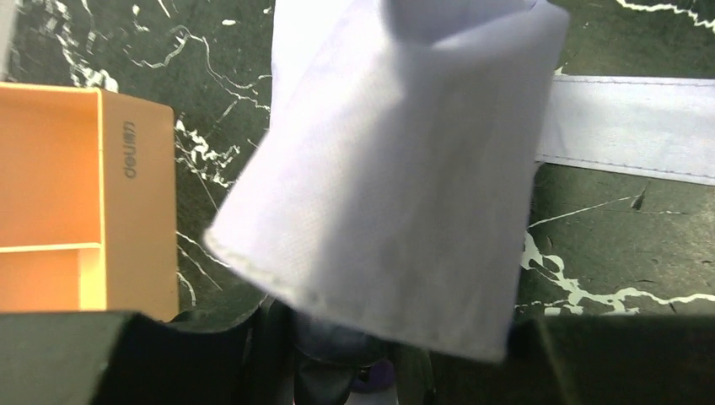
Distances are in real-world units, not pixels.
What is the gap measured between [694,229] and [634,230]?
0.046ft

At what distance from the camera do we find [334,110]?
0.09 m

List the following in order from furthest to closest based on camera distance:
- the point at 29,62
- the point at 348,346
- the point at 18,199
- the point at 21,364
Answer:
the point at 29,62
the point at 18,199
the point at 348,346
the point at 21,364

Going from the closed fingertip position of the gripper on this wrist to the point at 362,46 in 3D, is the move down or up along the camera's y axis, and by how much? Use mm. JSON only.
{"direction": "up", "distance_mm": 55}

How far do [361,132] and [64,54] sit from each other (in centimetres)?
33.4

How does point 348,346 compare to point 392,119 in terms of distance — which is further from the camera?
point 348,346

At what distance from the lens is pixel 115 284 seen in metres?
0.19

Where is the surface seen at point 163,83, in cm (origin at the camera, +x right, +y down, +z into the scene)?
(-12.0, -7.7, 23.0)

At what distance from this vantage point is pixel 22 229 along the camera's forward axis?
0.20 m

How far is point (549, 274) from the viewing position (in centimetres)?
12.4

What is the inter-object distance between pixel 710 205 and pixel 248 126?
0.611 feet

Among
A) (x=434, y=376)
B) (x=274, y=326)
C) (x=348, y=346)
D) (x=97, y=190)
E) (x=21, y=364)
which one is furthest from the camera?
(x=97, y=190)

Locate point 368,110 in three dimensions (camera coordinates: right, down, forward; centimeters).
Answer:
(0.4, -2.3, 8.6)

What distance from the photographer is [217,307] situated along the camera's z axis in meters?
0.08

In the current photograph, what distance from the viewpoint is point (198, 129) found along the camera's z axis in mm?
213

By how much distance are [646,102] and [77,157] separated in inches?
11.47

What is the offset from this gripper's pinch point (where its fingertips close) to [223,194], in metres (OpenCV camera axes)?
(-0.068, -0.024, 0.053)

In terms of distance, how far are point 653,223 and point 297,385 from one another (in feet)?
0.40

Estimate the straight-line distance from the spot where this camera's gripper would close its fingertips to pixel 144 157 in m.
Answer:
0.14

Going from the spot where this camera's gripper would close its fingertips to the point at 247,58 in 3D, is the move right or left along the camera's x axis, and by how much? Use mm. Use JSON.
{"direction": "left", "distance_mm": 53}

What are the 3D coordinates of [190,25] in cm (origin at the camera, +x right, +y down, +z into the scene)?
(-9.7, -10.8, 21.7)

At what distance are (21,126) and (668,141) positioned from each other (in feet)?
0.98

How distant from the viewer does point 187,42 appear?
0.22 m

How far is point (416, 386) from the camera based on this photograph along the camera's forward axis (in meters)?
0.07

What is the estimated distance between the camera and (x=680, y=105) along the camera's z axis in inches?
4.22

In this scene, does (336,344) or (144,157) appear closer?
(336,344)

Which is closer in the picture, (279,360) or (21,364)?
(21,364)
